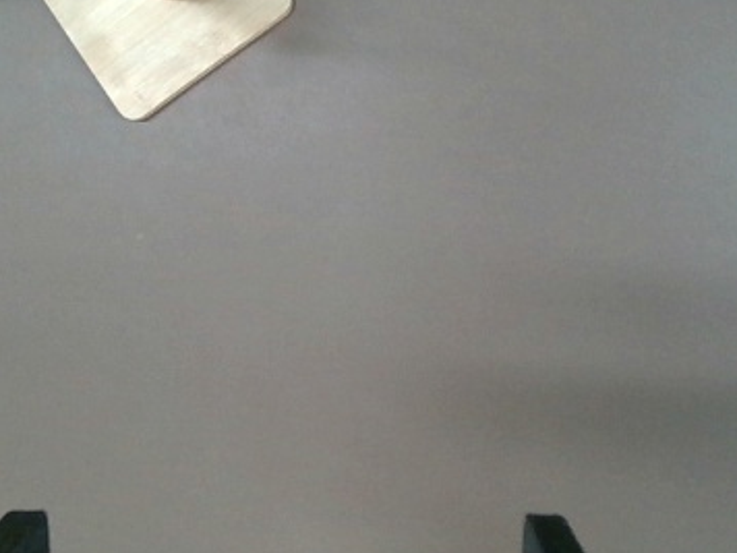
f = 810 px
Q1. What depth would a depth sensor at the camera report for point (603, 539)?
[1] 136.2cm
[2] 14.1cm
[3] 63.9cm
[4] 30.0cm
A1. [3]

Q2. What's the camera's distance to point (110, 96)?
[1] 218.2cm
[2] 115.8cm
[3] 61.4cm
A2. [3]

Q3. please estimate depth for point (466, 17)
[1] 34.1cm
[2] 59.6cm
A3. [2]

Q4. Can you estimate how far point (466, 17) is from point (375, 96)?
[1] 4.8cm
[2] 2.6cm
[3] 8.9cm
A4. [3]

